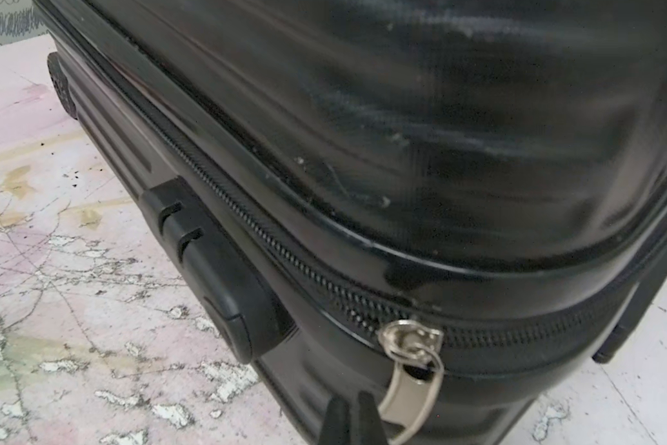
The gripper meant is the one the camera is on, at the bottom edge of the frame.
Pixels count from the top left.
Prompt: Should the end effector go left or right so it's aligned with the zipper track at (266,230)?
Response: Left

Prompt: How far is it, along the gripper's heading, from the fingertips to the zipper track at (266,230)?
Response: About 2.9 centimetres

